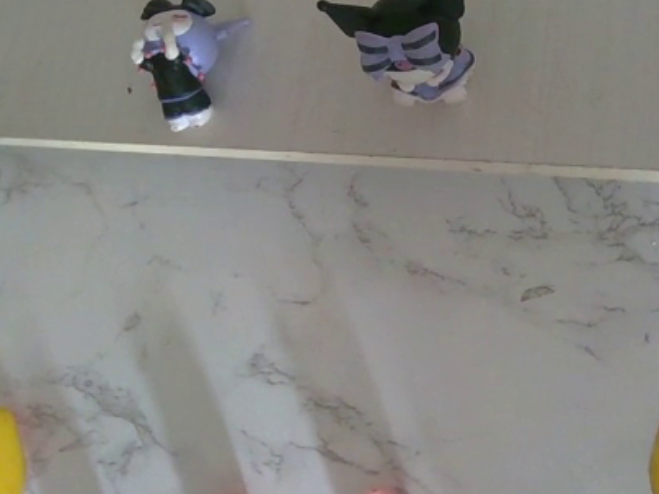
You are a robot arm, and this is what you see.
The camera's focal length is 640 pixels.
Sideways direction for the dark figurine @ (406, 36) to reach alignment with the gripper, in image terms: left.
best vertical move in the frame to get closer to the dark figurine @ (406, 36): up
